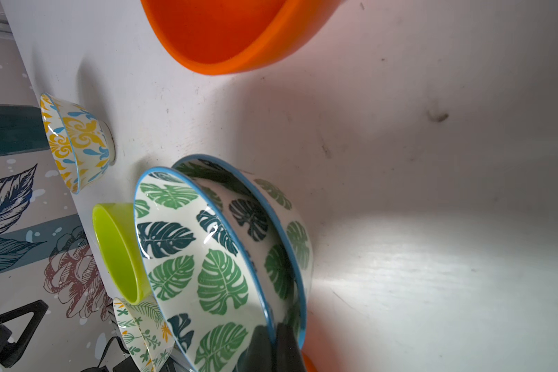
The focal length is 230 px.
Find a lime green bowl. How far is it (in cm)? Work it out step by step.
Position in the image: (113, 219)
Edge pixels: (110, 203), (132, 304)
Size in the image = sqrt((132 - 110)**2 + (304 - 203)**2) = 103 px
Real size ~ 10.4 cm
Distance = focal length * real size / size in the image = 230 * 10.4 / 103 = 23.2 cm
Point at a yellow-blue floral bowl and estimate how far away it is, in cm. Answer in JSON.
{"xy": [80, 141], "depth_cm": 27.5}
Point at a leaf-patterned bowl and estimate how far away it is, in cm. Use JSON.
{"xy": [205, 286], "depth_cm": 16.3}
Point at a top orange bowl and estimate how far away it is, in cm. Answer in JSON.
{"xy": [221, 36], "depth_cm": 11.0}
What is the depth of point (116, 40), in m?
0.247
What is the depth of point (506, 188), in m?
0.090
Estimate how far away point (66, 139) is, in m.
0.342
